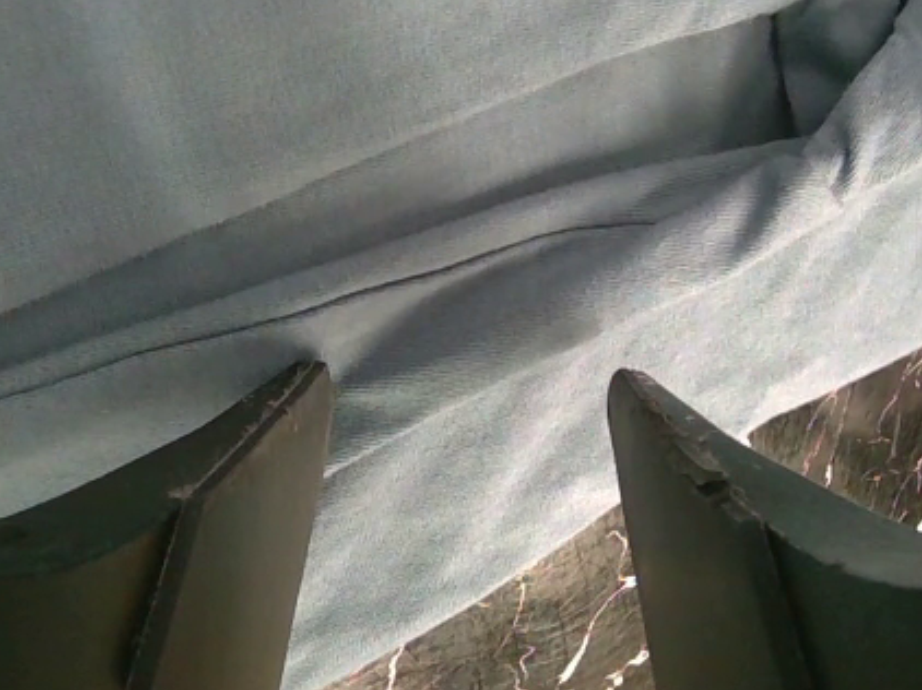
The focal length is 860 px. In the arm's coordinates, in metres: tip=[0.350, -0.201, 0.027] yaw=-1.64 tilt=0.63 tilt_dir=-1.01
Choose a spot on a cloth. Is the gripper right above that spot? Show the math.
Cloth: pixel (479, 79)
Spot straight below the gripper: (457, 382)
Error right in the picture ≈ 0.007 m
Error up in the picture ≈ 0.052 m
Picture right, in the arm's axes = (cos(yaw), sin(yaw)) = (cos(-1.64), sin(-1.64)) = (-0.069, -0.998)
Picture up, in the arm's axes = (-sin(yaw), cos(yaw)) = (0.998, -0.069)
Move = error right · picture right + error up · picture up = 0.007 · (-0.069, -0.998) + 0.052 · (0.998, -0.069) = (0.051, -0.011) m
Target = tip + move = (0.350, -0.201) + (0.051, -0.011) = (0.401, -0.212) m
Length of the move = √(0.051² + (-0.011)²) = 0.052 m
Lined up (within 0.02 m)? 0.052 ≥ 0.02, so no
